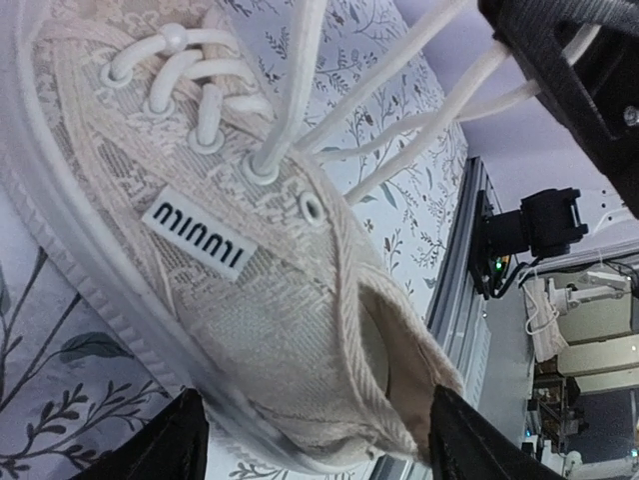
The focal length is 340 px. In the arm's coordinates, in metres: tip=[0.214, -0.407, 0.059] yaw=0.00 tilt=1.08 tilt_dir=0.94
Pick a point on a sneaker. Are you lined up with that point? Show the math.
Sneaker: pixel (154, 172)
Where the gripper would land if lowered straight down: (317, 407)
Offset right in the picture ≈ -0.057 m
Offset up in the picture ≈ 0.054 m
Picture right, in the arm's axes = (cos(yaw), sin(yaw)) = (cos(0.00), sin(0.00)) = (1.000, 0.000)
Picture up, in the arm's axes = (-sin(yaw), cos(yaw)) = (0.000, 1.000)
Move = offset right · picture right + offset up · picture up = -0.057 · (1.000, 0.000) + 0.054 · (0.000, 1.000) = (-0.057, 0.054) m
Goal = tip + move = (0.214, -0.407) + (-0.057, 0.054) = (0.157, -0.353) m
Length of the move = √((-0.057)² + 0.054²) = 0.079 m
Lined up (within 0.02 m)? 0.079 ≥ 0.02, so no
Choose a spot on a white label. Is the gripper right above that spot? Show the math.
White label: pixel (174, 217)
Where the gripper would land if lowered straight down: (317, 407)
Offset right in the picture ≈ -0.051 m
Offset up in the picture ≈ 0.044 m
Picture right, in the arm's axes = (cos(yaw), sin(yaw)) = (cos(0.00), sin(0.00)) = (1.000, 0.000)
Picture up, in the arm's axes = (-sin(yaw), cos(yaw)) = (0.000, 1.000)
Move = offset right · picture right + offset up · picture up = -0.051 · (1.000, 0.000) + 0.044 · (0.000, 1.000) = (-0.051, 0.044) m
Goal = tip + move = (0.214, -0.407) + (-0.051, 0.044) = (0.163, -0.363) m
Length of the move = √((-0.051)² + 0.044²) = 0.067 m
Lined up (within 0.02 m)? 0.067 ≥ 0.02, so no
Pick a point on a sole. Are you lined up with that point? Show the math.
Sole: pixel (58, 215)
Where the gripper would land if lowered straight down: (317, 407)
Offset right in the picture ≈ -0.075 m
Offset up in the picture ≈ 0.046 m
Picture right, in the arm's axes = (cos(yaw), sin(yaw)) = (cos(0.00), sin(0.00)) = (1.000, 0.000)
Picture up, in the arm's axes = (-sin(yaw), cos(yaw)) = (0.000, 1.000)
Move = offset right · picture right + offset up · picture up = -0.075 · (1.000, 0.000) + 0.046 · (0.000, 1.000) = (-0.075, 0.046) m
Goal = tip + move = (0.214, -0.407) + (-0.075, 0.046) = (0.139, -0.361) m
Length of the move = √((-0.075)² + 0.046²) = 0.088 m
Lined up (within 0.02 m)? 0.088 ≥ 0.02, so no
